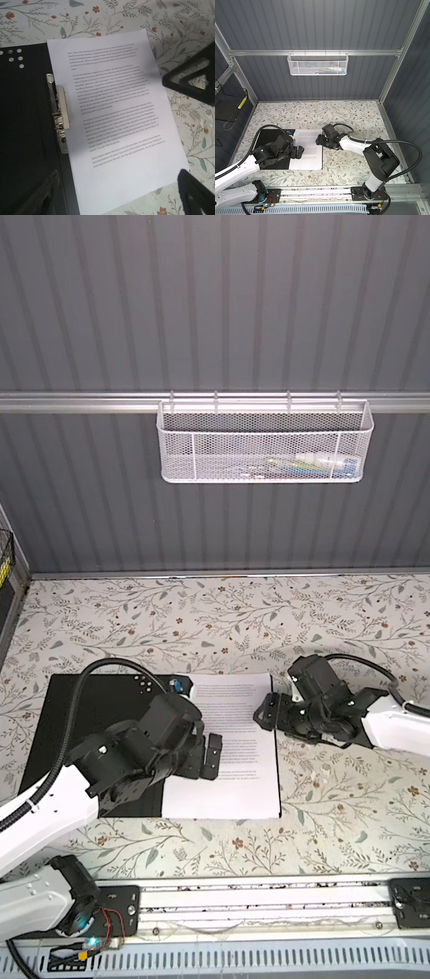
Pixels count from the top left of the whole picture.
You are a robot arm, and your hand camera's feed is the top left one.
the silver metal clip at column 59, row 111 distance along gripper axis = 12.4cm.
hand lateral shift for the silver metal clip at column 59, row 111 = Left 9.9cm.
